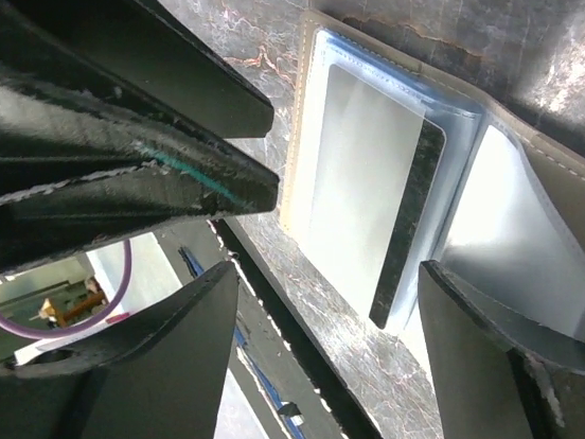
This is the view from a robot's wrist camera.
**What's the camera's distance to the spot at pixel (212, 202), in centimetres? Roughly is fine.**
about 13 centimetres

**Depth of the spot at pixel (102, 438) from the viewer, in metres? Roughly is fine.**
about 0.06 metres

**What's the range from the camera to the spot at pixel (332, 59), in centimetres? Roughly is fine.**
about 15 centimetres

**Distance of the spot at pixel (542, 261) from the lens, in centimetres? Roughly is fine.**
about 12 centimetres

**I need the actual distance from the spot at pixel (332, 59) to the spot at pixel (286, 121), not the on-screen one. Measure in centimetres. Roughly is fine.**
about 6 centimetres

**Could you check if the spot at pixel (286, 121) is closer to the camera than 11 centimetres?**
no

